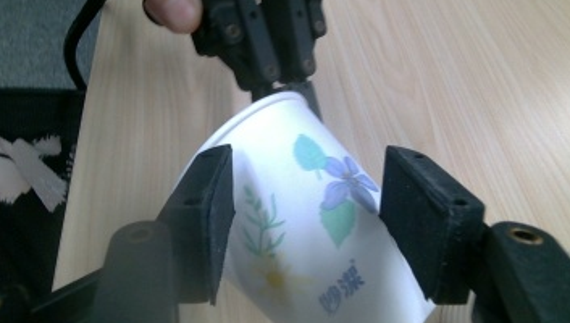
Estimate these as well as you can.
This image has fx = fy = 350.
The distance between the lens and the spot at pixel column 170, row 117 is 9.7 in.
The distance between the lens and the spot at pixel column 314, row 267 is 3.9 in.
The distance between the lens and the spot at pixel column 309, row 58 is 6.5 in.
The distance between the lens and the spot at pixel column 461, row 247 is 2.9 in.
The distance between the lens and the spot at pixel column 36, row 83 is 39.6 in.
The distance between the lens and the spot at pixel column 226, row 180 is 3.6 in.
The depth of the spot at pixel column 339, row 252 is 3.9 in.
